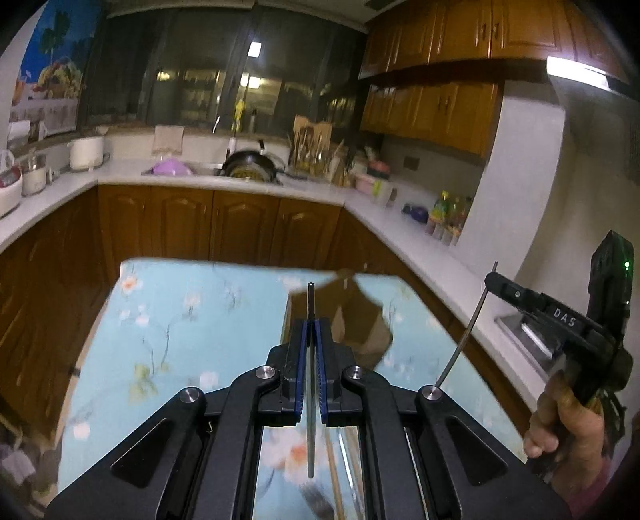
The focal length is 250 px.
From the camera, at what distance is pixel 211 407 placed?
0.062m

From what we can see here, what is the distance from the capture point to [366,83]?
60.41 inches

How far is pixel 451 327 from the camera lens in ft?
2.007

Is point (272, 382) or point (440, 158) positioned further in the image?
point (440, 158)

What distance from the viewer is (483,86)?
653 mm

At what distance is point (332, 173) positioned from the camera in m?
1.657

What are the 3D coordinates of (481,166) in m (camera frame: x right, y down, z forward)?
(0.924, -0.515, 1.005)

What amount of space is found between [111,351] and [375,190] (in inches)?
56.19

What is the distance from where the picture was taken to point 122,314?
369mm

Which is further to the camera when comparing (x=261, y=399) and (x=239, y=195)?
(x=239, y=195)

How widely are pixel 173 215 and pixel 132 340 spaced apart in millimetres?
991

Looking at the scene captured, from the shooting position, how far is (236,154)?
122.6cm

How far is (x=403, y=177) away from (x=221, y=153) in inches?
51.93

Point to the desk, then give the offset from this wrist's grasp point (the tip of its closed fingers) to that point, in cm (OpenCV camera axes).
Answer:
[180, 312], offset (-24.5, 6.1, 29.4)

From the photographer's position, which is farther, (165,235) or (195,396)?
(165,235)

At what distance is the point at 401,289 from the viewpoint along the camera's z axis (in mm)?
698

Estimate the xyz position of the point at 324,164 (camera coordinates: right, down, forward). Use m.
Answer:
(0.110, -0.660, 1.568)

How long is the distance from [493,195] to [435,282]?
48.5cm

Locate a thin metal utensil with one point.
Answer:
(311, 304)
